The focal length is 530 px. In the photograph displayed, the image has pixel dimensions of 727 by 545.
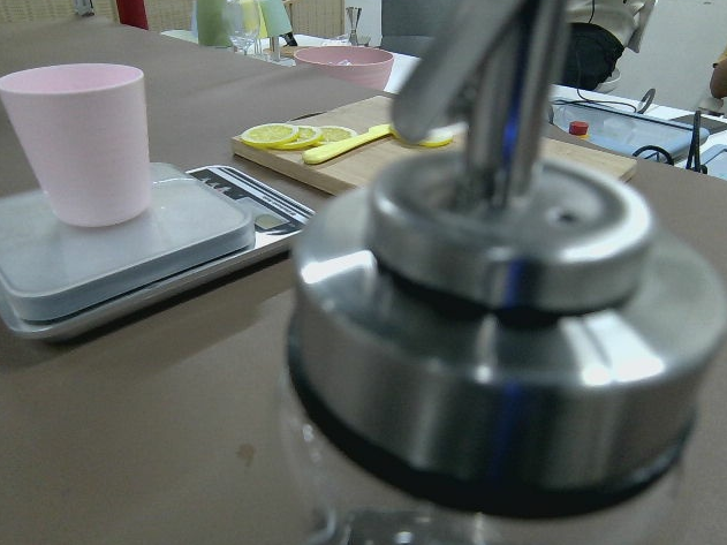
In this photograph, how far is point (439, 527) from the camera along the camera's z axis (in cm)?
20.7

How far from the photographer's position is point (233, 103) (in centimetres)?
70.8

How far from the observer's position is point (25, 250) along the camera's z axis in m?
0.31

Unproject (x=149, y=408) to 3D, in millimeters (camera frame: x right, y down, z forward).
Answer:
(-104, 66, 258)

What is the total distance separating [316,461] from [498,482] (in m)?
0.13

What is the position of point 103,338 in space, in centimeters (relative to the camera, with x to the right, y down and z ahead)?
(-14.7, 3.7, 30.1)

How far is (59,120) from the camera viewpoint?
279 millimetres

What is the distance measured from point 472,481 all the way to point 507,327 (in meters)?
0.04

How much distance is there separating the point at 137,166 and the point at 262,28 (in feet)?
3.68

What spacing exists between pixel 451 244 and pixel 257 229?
0.27m

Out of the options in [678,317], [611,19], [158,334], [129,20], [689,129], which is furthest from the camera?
[611,19]

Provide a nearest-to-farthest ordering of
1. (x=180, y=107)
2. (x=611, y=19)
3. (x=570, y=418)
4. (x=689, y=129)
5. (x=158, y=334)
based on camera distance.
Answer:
(x=570, y=418)
(x=158, y=334)
(x=180, y=107)
(x=689, y=129)
(x=611, y=19)

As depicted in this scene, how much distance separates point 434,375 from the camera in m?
0.12

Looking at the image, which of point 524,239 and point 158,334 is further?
point 158,334

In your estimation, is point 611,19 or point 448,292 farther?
point 611,19

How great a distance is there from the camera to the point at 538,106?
0.367 ft

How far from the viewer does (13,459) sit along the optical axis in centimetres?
23.2

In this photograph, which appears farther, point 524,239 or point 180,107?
point 180,107

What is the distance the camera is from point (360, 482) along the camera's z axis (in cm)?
22.6

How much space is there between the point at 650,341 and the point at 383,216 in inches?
2.99

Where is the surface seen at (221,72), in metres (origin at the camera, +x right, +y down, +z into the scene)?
(-0.226, -0.321, 0.852)

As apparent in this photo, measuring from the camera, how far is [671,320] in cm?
16.3

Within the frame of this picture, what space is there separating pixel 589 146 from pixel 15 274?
21.43 inches
